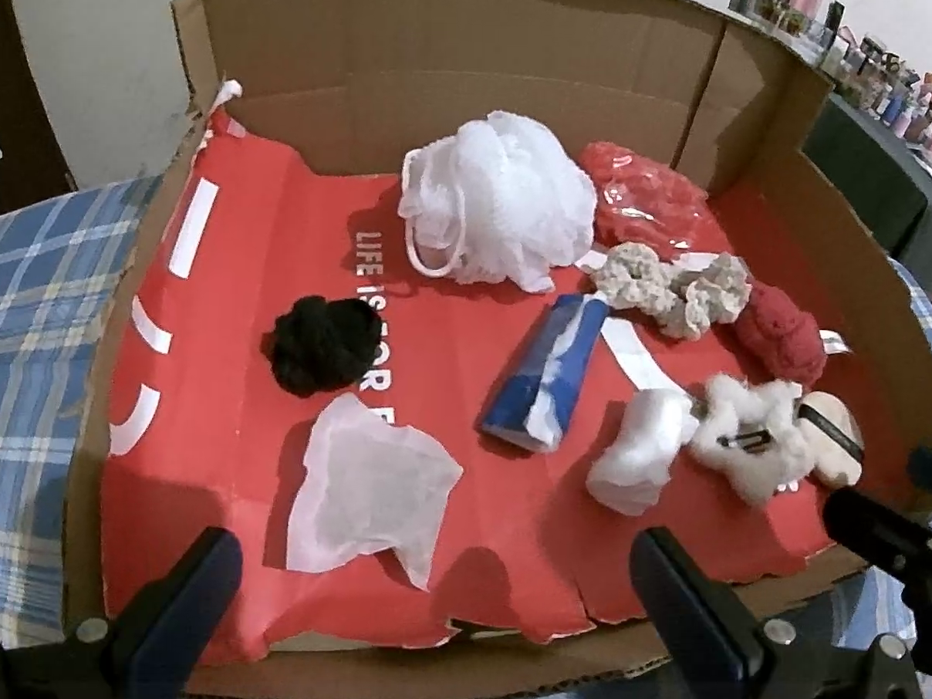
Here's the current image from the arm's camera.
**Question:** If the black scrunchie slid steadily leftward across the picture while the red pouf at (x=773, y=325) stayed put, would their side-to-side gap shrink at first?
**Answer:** no

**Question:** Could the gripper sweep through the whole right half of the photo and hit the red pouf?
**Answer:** yes

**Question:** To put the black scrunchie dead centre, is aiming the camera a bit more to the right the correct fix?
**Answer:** no

